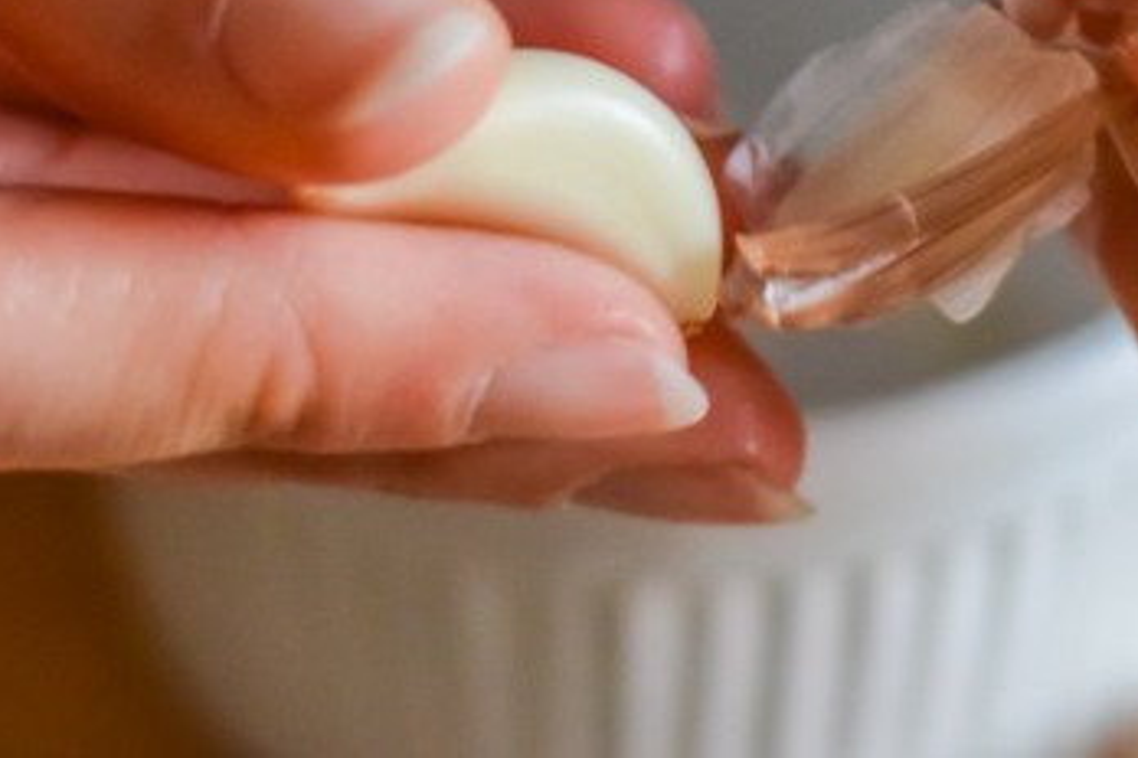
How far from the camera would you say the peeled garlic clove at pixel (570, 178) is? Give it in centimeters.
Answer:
25.8 cm
